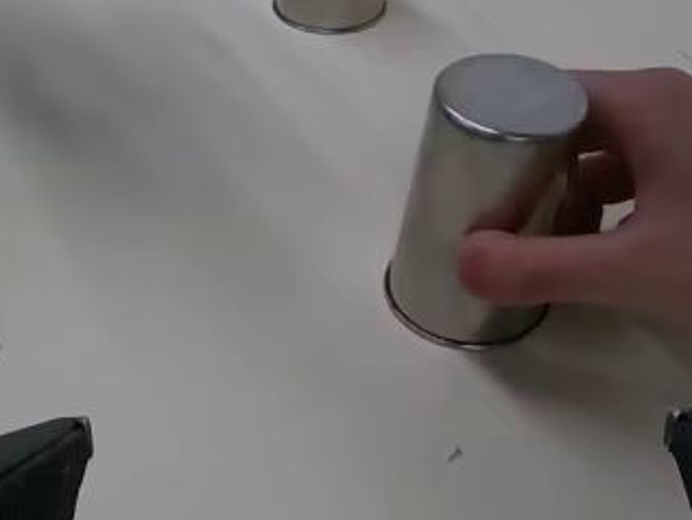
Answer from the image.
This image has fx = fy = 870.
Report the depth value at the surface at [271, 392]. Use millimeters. Somewhere near 272 mm.
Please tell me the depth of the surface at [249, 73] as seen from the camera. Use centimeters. Maybe 40.1 cm.
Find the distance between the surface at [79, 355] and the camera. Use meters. About 0.277 m from the camera.
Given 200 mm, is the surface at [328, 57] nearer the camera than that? No.
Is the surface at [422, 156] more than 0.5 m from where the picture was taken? No.
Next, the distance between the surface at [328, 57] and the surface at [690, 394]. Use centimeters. approx 22.5 cm
